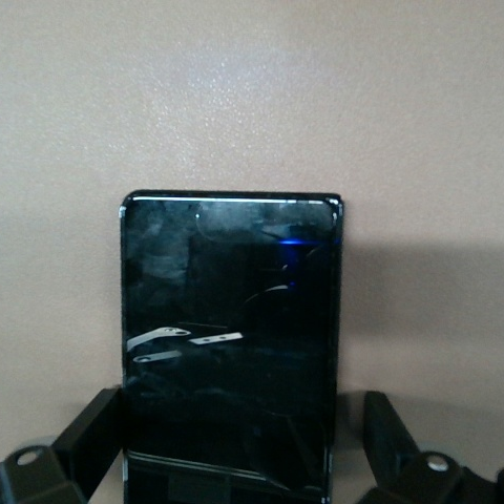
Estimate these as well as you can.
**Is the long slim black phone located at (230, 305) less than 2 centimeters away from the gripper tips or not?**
No.

